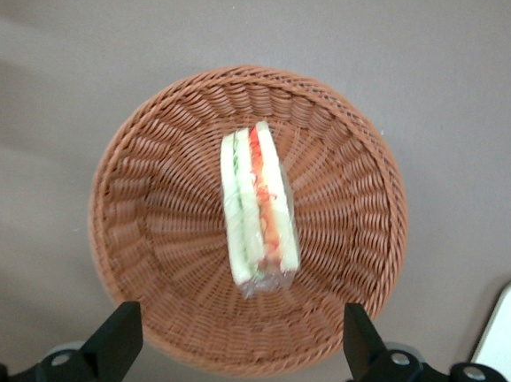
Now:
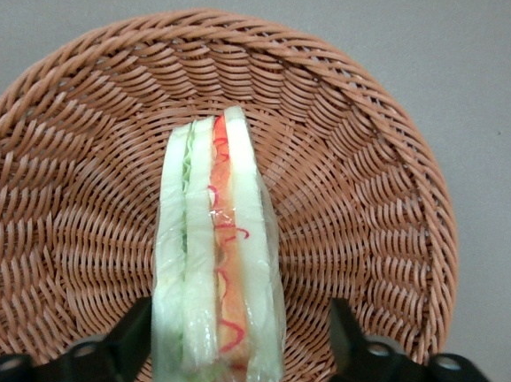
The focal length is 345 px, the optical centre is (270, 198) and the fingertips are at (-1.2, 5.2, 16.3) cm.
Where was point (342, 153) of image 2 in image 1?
[332, 147]
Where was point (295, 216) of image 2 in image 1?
[303, 189]
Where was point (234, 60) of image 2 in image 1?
[260, 93]
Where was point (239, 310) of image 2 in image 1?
[274, 234]
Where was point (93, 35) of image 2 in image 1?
[177, 85]
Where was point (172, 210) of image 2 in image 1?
[231, 186]
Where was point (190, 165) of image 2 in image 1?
[238, 160]
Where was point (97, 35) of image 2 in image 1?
[179, 84]
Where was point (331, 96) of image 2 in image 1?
[322, 113]
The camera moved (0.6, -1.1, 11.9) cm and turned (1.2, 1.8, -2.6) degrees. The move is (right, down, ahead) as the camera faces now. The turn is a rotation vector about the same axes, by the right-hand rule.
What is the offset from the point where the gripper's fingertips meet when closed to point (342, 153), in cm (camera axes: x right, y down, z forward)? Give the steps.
In image 1: (332, 147)
Lens distortion: small
With the camera's turn undone = (332, 147) rotated by (-1.2, -1.8, 2.6) degrees = (323, 157)
Parallax in x = 323 − 342 = -19 px
Pixels from centre = 323 − 270 = 53 px
Depth = (focal length × move right − pixels from centre × move ahead) / parallax = (345 × 0.6 − 53 × 11.9) / (-19) = (207 − 630.7) / (-19) = -423.7 / (-19) = 22.3 cm
Right of the camera = (x − centre x) × depth / focal length = (342 − 270) × 22.3 / 345 = 4.7 cm
Down from the camera = (y − centre y) × depth / focal length = (153 − 198) × 22.3 / 345 = -2.9 cm
From the fingertips = (right, down, depth) − fingertips = (4.7, -2.9, 22.3) − (-1.2, 5.2, 16.3) = (5.9, -8.1, 6.0) cm
Between the fingers? no
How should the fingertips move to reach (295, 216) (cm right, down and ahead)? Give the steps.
In image 1: (303, 189)
Lens distortion: small, but there's too little parallax to triangulate reliably
Estimated depth ≈ 23.3 cm
Right of the camera = (x − centre x) × depth / focal length = (295 − 270) × 23.3 / 345 = 1.7 cm
Down from the camera = (y − centre y) × depth / focal length = (216 − 198) × 23.3 / 345 = 1.2 cm
From the fingertips = (right, down, depth) − fingertips = (1.7, 1.2, 23.3) − (-1.2, 5.2, 16.3) = (2.9, -4.0, 7.0) cm
Between the fingers? no
